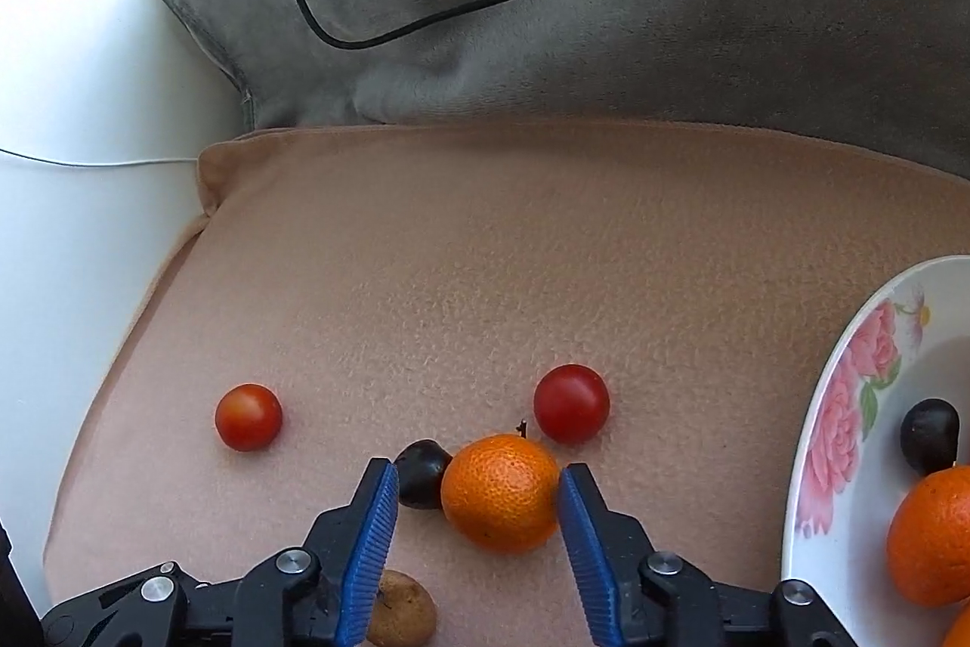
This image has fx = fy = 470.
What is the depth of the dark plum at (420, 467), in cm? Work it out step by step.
Physical size ≈ 2.4 cm
Edges: (411, 509), (427, 439)
Apparent size = sqrt((427 - 411)^2 + (509 - 439)^2) = 72 px
Distance from the camera = focal length * physical size / apparent size = 470 * 2.4 / 72 = 15.7 cm
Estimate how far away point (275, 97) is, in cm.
31.2
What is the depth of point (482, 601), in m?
0.138
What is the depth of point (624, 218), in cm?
18.3
